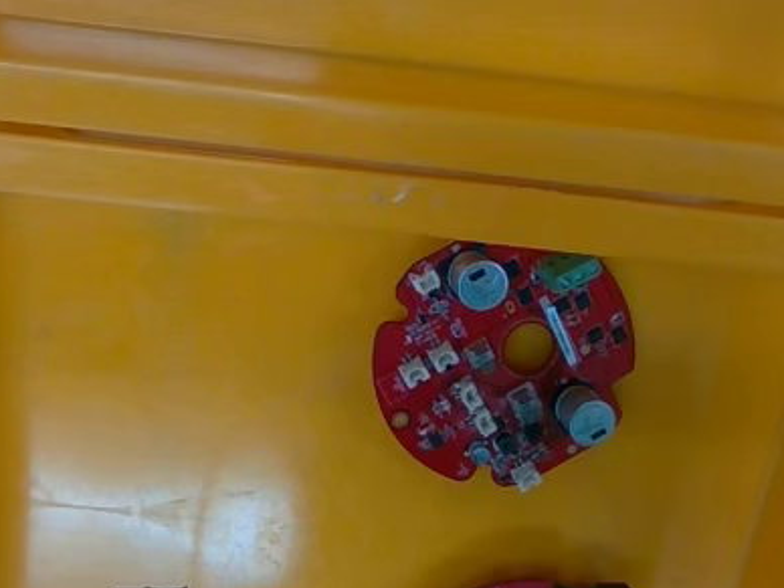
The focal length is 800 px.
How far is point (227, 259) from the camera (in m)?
0.266
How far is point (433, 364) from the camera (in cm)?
26.3
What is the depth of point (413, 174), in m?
0.194
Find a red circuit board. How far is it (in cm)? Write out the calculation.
Location: (597, 322)
Endpoints: (374, 348), (614, 380)
Size in pixels = sqrt((614 - 374)^2 + (380 - 348)^2) = 242 px
Actual size ≈ 8.6 cm
Depth = focal length * actual size / size in pixels = 800 * 8.6 / 242 = 28.4 cm
